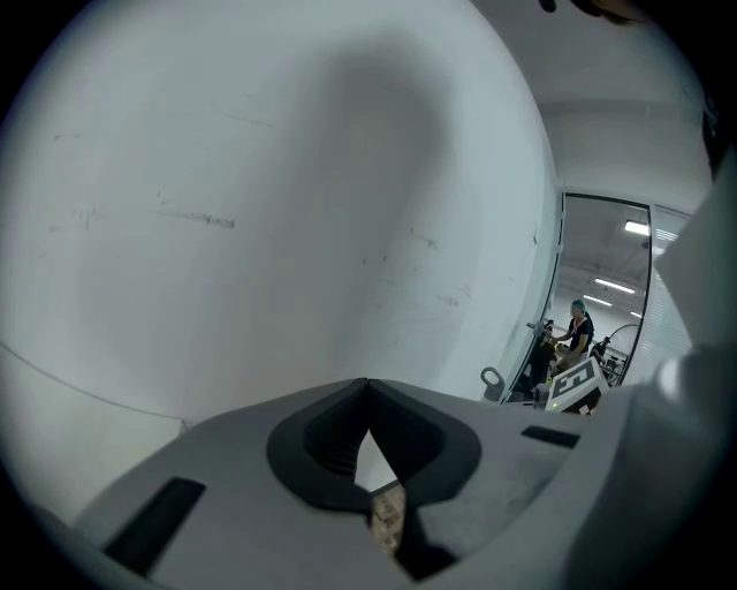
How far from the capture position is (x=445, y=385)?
0.45 m

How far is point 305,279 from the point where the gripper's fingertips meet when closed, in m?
0.12

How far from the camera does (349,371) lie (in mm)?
247

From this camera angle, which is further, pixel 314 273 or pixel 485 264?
pixel 485 264

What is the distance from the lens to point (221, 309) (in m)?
0.14

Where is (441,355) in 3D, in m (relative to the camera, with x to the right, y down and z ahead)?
(0.170, 0.142, 0.380)

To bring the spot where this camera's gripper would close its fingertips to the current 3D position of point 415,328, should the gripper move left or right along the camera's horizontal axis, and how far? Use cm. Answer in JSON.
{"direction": "right", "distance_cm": 7.3}

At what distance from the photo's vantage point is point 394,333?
0.27m

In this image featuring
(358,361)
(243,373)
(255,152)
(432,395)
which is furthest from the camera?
(358,361)

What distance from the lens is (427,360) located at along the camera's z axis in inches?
13.88

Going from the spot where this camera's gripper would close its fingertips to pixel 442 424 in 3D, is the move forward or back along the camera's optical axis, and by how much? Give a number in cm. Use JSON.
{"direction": "back", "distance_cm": 5.5}

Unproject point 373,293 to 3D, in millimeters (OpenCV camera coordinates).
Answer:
(6, -3, 231)

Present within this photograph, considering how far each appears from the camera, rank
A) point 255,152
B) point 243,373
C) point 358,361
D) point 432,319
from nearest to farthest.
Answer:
point 255,152
point 243,373
point 358,361
point 432,319

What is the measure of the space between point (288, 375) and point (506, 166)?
0.69 m

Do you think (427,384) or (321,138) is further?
(427,384)

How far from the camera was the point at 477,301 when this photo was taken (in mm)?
406

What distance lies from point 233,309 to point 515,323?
43.43 inches

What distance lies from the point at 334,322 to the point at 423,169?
0.814 feet

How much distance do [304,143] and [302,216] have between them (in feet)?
0.25

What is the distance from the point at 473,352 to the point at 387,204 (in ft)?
1.72

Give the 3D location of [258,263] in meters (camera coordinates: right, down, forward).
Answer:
(-0.107, -0.031, 0.150)

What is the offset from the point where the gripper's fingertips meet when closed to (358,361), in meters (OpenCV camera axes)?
(-0.024, 0.046, 0.141)

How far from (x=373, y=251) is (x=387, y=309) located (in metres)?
0.09

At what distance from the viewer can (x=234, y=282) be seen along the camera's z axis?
0.14m

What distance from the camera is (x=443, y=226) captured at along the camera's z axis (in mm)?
267

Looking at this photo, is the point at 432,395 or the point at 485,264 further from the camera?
the point at 485,264

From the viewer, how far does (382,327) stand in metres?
0.26
